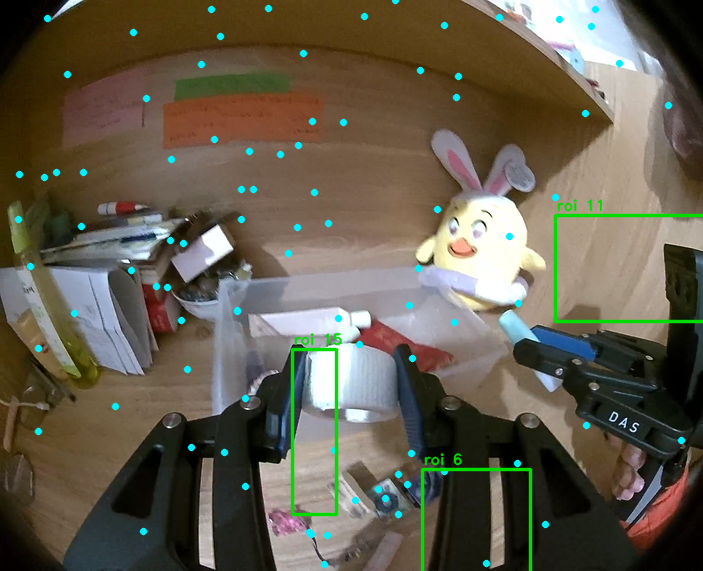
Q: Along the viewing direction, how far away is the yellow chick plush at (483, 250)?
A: 33.1 cm
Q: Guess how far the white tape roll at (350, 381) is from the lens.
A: 9.4 cm
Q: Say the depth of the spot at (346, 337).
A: 31.0 cm
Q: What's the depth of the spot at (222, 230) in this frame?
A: 27.5 cm
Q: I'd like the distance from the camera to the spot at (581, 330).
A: 28.3 cm
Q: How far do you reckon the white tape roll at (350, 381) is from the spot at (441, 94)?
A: 41.7 cm
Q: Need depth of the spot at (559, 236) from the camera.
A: 31.0 cm
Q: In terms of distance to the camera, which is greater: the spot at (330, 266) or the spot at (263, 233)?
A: The spot at (330, 266)
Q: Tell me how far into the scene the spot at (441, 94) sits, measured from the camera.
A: 31.9 cm
